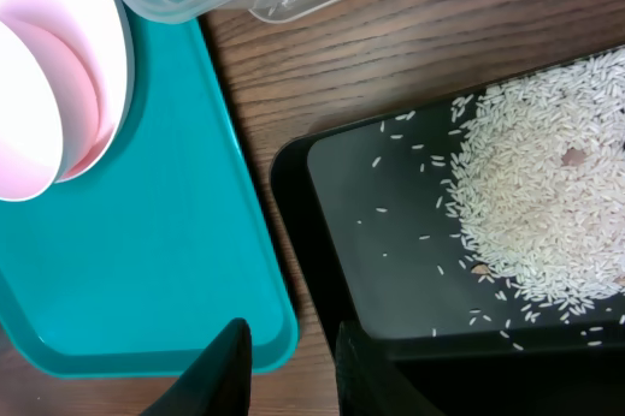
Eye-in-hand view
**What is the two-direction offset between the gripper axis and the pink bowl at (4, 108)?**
I'd say 214 millimetres to the left and 13 millimetres up.

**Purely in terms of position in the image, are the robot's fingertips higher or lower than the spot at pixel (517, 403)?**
The robot's fingertips are higher in the image.

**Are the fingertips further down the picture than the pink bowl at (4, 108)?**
Yes.

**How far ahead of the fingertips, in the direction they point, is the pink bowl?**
I'd say 214 millimetres.

